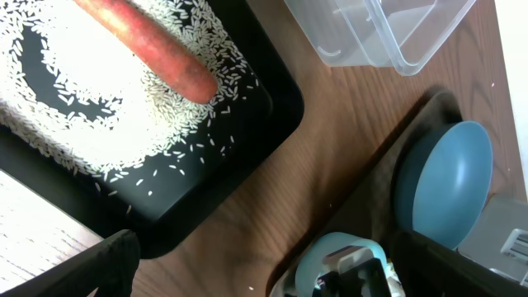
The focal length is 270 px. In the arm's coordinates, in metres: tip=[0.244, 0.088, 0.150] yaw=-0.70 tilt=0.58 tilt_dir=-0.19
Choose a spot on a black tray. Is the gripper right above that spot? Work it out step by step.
Black tray: at (166, 215)
Spot straight below the gripper: (174, 157)
Error right in the picture ≈ -0.010 m
Error up in the picture ≈ -0.052 m
Picture right, in the arm's axes = (cos(yaw), sin(yaw)) = (cos(-0.70), sin(-0.70)) = (0.765, -0.644)
Picture up, in the arm's axes = (-sin(yaw), cos(yaw)) = (0.644, 0.765)
Move = error right × picture right + error up × picture up = -0.010 × (0.765, -0.644) + (-0.052) × (0.644, 0.765) = (-0.041, -0.033) m
New position = tip + move = (0.244, 0.088) + (-0.041, -0.033) = (0.203, 0.055) m
Length of the move = √((-0.041)² + (-0.033)²) = 0.053 m
Lined up (within 0.02 m)? 0.053 ≥ 0.02, so no
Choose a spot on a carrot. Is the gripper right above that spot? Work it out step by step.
Carrot: at (143, 36)
Spot straight below the gripper: (174, 157)
Error right in the picture ≈ -0.021 m
Error up in the picture ≈ 0.091 m
Picture right, in the arm's axes = (cos(yaw), sin(yaw)) = (cos(-0.70), sin(-0.70)) = (0.765, -0.644)
Picture up, in the arm's axes = (-sin(yaw), cos(yaw)) = (0.644, 0.765)
Move = error right × picture right + error up × picture up = -0.021 × (0.765, -0.644) + 0.091 × (0.644, 0.765) = (0.043, 0.083) m
New position = tip + move = (0.244, 0.088) + (0.043, 0.083) = (0.287, 0.171) m
Length of the move = √(0.043² + 0.083²) = 0.093 m
Lined up (within 0.02 m)? 0.093 ≥ 0.02, so no
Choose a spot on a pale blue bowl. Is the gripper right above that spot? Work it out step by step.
Pale blue bowl: at (444, 173)
Spot straight below the gripper: (174, 157)
Error right in the picture ≈ 0.415 m
Error up in the picture ≈ -0.065 m
Picture right, in the arm's axes = (cos(yaw), sin(yaw)) = (cos(-0.70), sin(-0.70)) = (0.765, -0.644)
Picture up, in the arm's axes = (-sin(yaw), cos(yaw)) = (0.644, 0.765)
Move = error right × picture right + error up × picture up = 0.415 × (0.765, -0.644) + (-0.065) × (0.644, 0.765) = (0.276, -0.317) m
New position = tip + move = (0.244, 0.088) + (0.276, -0.317) = (0.520, -0.229) m
Length of the move = √(0.276² + (-0.317)²) = 0.420 m
Lined up (within 0.02 m)? 0.420 ≥ 0.02, so no
